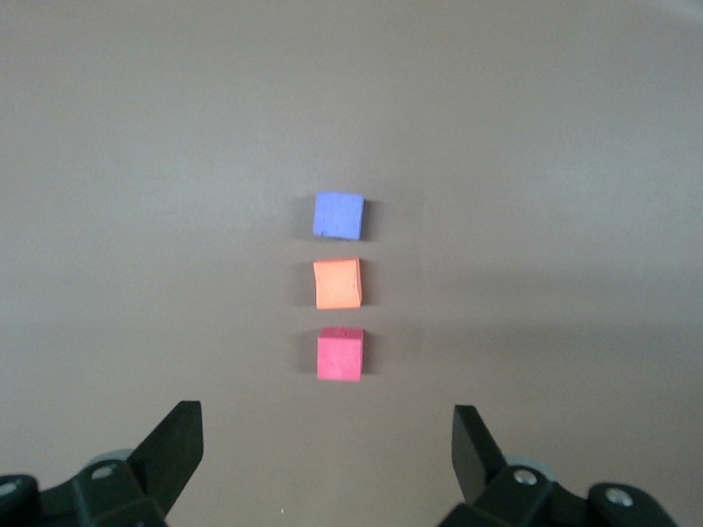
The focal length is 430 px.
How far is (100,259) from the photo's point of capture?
25.71 inches

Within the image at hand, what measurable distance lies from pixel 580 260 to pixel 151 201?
64.1 cm

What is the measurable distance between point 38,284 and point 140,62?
37.8cm

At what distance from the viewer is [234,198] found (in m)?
0.632

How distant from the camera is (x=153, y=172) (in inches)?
25.01

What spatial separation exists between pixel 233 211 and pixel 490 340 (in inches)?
16.84

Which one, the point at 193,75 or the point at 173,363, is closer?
the point at 193,75

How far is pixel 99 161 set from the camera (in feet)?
2.095

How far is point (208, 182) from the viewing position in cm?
63.2

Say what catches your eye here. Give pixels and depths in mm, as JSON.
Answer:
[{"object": "purple-blue cube", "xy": [337, 215], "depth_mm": 566}, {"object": "pinkish-red cube", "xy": [342, 354], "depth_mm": 584}, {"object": "orange block", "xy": [337, 283], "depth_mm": 574}]

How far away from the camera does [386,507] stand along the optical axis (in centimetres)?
66.5

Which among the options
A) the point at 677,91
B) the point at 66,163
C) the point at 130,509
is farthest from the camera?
the point at 66,163

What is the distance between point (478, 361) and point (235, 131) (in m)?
0.495

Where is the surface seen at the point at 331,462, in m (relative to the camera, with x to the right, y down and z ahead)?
(-0.037, 0.304, 0.663)

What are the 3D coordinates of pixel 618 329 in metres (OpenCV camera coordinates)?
(0.386, 0.090, 0.617)

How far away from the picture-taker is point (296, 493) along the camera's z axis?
0.672m

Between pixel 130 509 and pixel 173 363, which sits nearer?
pixel 130 509

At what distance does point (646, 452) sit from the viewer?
631 millimetres
